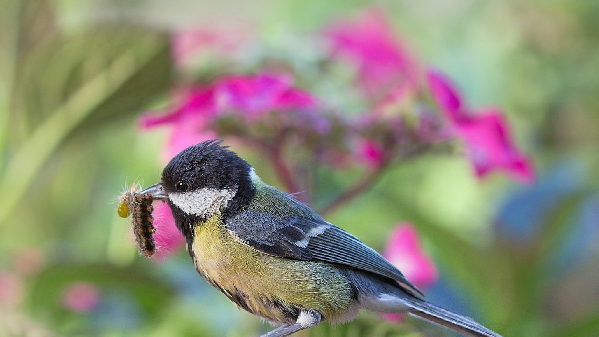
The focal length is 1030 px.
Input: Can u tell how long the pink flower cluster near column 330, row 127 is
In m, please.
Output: I make the pink flower cluster near column 330, row 127 about 0.133 metres.
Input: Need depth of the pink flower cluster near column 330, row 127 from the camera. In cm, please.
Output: Maybe 37.1 centimetres.
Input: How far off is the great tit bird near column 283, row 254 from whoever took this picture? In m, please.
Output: It's 0.330 metres away.
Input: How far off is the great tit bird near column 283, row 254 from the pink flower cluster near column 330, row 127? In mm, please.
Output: Roughly 63 millimetres in a straight line.
